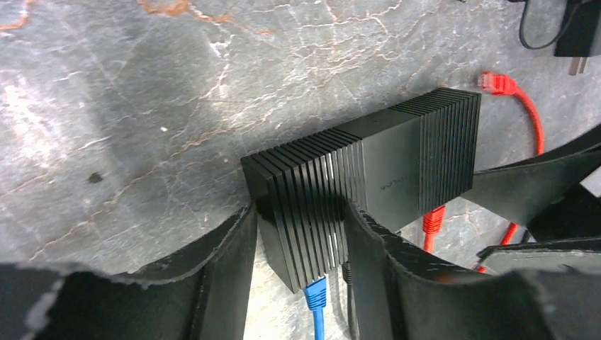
Can you tell me whether the black ribbed switch box at (x=389, y=161) is more than 0.04 metres from the gripper's fingertips in a straight line? (Y/N)
Answer:
Y
To get to the black ribbed switch box at (x=389, y=161), what vertical direction in the photo does the red plug at (x=431, y=231) need to move in?
Answer:
up
If the gripper wants to steer clear of the red plug at (x=431, y=231), which way should it move laterally?
Answer:
left
